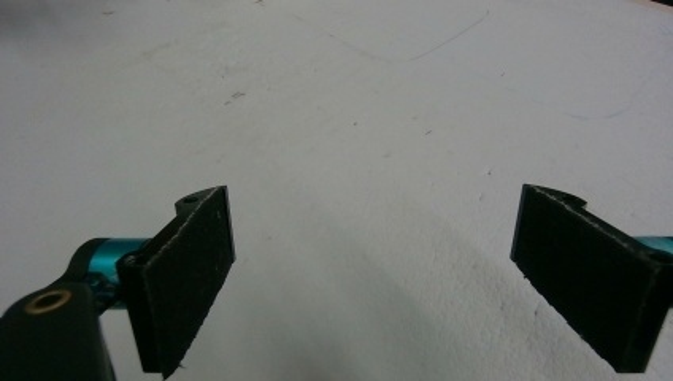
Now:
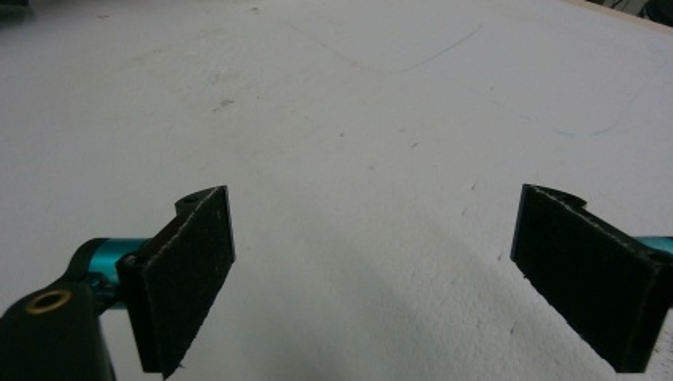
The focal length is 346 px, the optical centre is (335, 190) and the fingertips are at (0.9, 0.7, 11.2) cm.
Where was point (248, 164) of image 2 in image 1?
[263, 155]
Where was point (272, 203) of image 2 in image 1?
[288, 194]
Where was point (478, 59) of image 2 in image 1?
[487, 45]
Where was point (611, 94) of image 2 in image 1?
[623, 77]
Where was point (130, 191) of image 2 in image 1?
[144, 186]
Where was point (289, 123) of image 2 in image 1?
[301, 113]
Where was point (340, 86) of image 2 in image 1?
[351, 76]
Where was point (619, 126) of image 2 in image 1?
[633, 108]
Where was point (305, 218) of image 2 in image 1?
[322, 208]
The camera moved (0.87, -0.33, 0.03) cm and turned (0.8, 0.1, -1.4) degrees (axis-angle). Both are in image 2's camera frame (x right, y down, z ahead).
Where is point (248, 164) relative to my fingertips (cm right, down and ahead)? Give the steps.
Match in image 1: (263, 155)
Lens distortion: small
Corrected for the turn = (263, 155) rotated by (-0.8, -0.1, 1.4) degrees = (263, 158)
Parallax in x = 263 − 248 = 15 px
Pixels from centre = 263 − 335 = -72 px
Depth = (focal length × move right − pixels from centre × move ahead) ÷ parallax = (346 × 0.87 − (-72) × 0.03) ÷ 15 = (301.02 − (-2.16)) ÷ 15 = 303.18 ÷ 15 = 20.2 cm
Right of the camera = (x − centre x) × depth ÷ focal length = (248 − 335) × 20.2 ÷ 346 = -5.1 cm
Down from the camera = (y − centre y) × depth ÷ focal length = (164 − 190) × 20.2 ÷ 346 = -1.5 cm
Offset = (right, down, depth) − fingertips = (-5.1, -1.5, 20.2) − (0.9, 0.7, 11.2) = (-6.0, -2.2, 9.0) cm
If I closed now, would that point be between the fingertips? no
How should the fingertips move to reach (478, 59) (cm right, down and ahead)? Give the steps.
Match in image 1: (487, 45)
Lens distortion: small
Corrected for the turn = (487, 45) rotated by (-0.8, -0.1, 1.4) degrees = (489, 54)
Parallax in x = 489 − 478 = 11 px
Pixels from centre = 489 − 335 = 154 px
Depth = (focal length × move right − pixels from centre × move ahead) ÷ parallax = (346 × 0.87 − 154 × 0.03) ÷ 11 = (301.02 − 4.62) ÷ 11 = 296.4 ÷ 11 = 26.9 cm
Right of the camera = (x − centre x) × depth ÷ focal length = (478 − 335) × 26.9 ÷ 346 = 11.1 cm
Down from the camera = (y − centre y) × depth ÷ focal length = (59 − 190) × 26.9 ÷ 346 = -10.2 cm
Offset = (right, down, depth) − fingertips = (11.1, -10.2, 26.9) − (0.9, 0.7, 11.2) = (10.2, -10.9, 15.7) cm
If I closed now, would that point be between the fingertips? no
